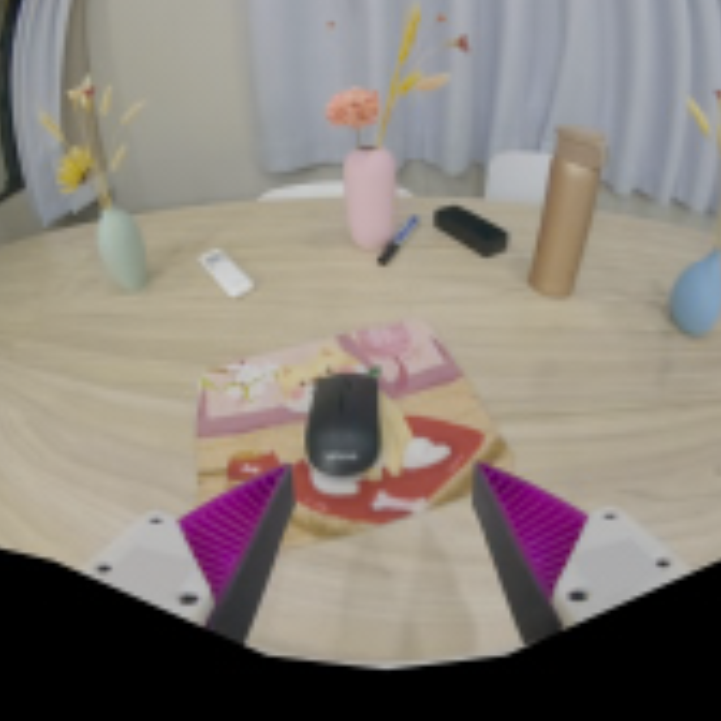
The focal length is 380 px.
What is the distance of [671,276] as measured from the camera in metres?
0.464

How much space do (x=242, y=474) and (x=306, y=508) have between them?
2.51 inches

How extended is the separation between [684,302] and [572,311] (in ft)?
0.542

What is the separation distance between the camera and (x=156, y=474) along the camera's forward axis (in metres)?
0.295

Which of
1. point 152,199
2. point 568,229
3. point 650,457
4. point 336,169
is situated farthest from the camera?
point 152,199

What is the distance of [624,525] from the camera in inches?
3.19

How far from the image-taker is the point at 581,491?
259 millimetres

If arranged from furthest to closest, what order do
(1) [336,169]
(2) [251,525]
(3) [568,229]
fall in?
(1) [336,169] > (3) [568,229] > (2) [251,525]

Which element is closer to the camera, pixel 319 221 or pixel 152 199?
pixel 319 221

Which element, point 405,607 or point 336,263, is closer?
point 405,607

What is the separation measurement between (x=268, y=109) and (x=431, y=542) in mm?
1061

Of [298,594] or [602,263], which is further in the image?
[602,263]

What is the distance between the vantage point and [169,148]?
0.997m

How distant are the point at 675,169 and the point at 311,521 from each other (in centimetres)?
131.9

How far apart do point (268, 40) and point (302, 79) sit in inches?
6.43

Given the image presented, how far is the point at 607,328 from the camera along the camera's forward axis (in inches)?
15.34

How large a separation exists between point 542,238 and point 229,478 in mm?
425

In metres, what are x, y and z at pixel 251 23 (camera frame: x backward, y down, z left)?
(-0.665, -0.900, 0.326)

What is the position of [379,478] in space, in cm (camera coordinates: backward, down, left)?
(-28.8, 9.4, -1.4)

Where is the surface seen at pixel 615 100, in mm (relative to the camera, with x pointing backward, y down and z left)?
(-705, -759, -751)

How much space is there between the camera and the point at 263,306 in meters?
0.453

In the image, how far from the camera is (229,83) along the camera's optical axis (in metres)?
0.840

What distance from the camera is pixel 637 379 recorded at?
12.99 inches
